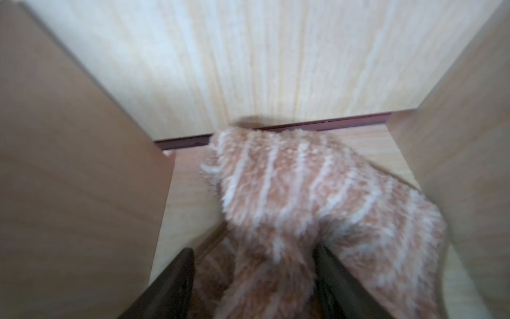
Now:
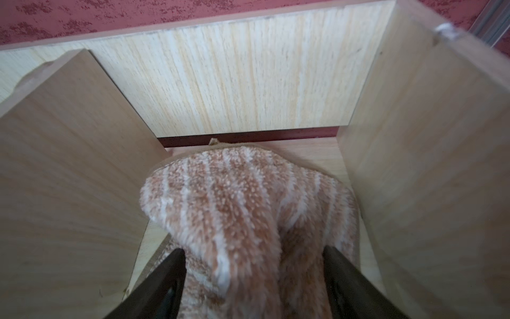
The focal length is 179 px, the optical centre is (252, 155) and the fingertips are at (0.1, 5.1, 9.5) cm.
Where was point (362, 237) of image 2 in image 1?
[449, 264]
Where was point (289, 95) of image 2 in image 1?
[350, 70]
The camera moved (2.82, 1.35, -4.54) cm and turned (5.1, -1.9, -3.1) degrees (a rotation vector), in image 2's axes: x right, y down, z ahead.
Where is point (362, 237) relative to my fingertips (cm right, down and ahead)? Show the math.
Same point in image 1: (449, 264)
Lens distortion: small
Without the rotation = (449, 264) rotated by (-5.1, 1.9, 3.1) degrees = (469, 304)
Parallax in x = 469 - 362 = 107 px
Pixels from centre = 469 - 252 = 217 px
Depth = (focal length * move right - pixels from centre * move ahead) / parallax = (179 * 2.82 - 217 * (-4.54)) / 107 = (504.78 - (-985.18)) / 107 = 1489.96 / 107 = 13.9 cm
Right of the camera ≈ 8.6 cm
Down from the camera ≈ 6.0 cm
From the fingertips = (right, down, depth) - fingertips = (8.6, 6.0, 13.9) - (0.1, 5.1, 9.5) = (8.5, 0.9, 4.4) cm
Would the fingertips close on that exact spot? no
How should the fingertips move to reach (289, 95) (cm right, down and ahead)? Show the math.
Same point in image 1: (350, 70)
Lens distortion: small
Without the rotation = (350, 70) rotated by (-5.1, 1.9, 3.1) degrees = (358, 93)
Parallax in x = 358 - 289 = 69 px
Pixels from centre = 358 - 252 = 106 px
Depth = (focal length * move right - pixels from centre * move ahead) / parallax = (179 * 2.82 - 106 * (-4.54)) / 69 = (504.78 - (-481.24)) / 69 = 986.02 / 69 = 14.3 cm
Right of the camera ≈ 3.0 cm
Down from the camera ≈ -4.5 cm
From the fingertips = (right, down, depth) - fingertips = (3.0, -4.5, 14.3) - (0.1, 5.1, 9.5) = (2.9, -9.6, 4.8) cm
Would the fingertips close on that exact spot? no
